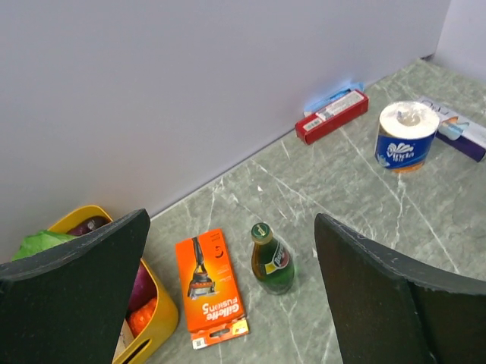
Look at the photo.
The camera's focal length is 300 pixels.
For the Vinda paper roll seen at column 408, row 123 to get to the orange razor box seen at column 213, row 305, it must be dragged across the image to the left.
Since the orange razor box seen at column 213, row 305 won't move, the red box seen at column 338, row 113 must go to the left in the image to meet it.
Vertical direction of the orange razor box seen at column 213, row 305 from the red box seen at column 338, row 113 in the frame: down
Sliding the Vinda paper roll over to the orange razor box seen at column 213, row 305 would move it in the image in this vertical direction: down.
